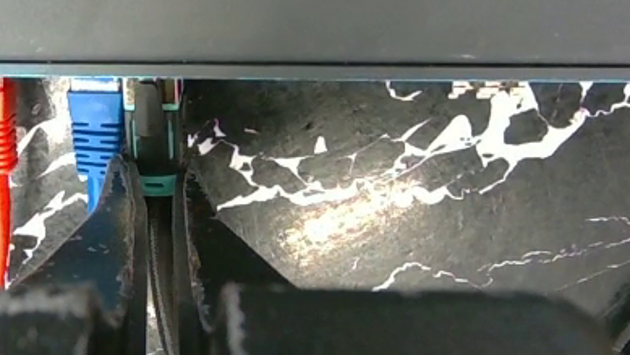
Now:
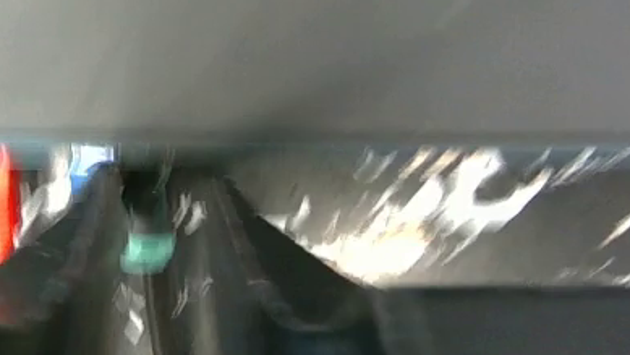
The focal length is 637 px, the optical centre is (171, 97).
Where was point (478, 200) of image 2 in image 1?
[510, 137]
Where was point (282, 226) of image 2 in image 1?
[295, 169]
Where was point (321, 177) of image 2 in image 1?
[338, 116]
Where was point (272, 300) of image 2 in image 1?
on the gripper
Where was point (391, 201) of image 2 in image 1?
[413, 141]
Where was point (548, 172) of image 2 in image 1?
[586, 108]
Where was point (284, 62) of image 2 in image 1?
out of view
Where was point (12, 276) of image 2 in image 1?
on the gripper
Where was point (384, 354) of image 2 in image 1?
on the gripper
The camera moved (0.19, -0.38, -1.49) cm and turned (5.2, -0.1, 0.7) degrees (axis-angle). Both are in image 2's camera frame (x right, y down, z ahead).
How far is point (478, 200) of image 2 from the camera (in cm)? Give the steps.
Same point in image 1: (510, 137)
Lens distortion: small
Corrected for the turn = (510, 137) rotated by (-5.2, 0.1, -0.7) degrees = (516, 191)
Shift in x = 516 - 478 = 38 px
Pixels from centre = 516 - 171 = 345 px
Depth = (focal length * move right - pixels from centre * move ahead) / shift = (637 * 0.19 - 345 * (-1.49)) / 38 = (121.03 - (-514.05)) / 38 = 635.08 / 38 = 16.7 cm
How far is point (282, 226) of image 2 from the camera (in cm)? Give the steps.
Same point in image 1: (295, 169)
Lens distortion: small
Corrected for the turn = (295, 169) rotated by (-5.2, 0.1, -0.7) degrees = (299, 227)
Shift in x = 299 - 282 = 17 px
Pixels from centre = 299 - 171 = 128 px
Depth = (focal length * move right - pixels from centre * move ahead) / shift = (637 * 0.19 - 128 * (-1.49)) / 17 = (121.03 - (-190.72)) / 17 = 311.75 / 17 = 18.3 cm
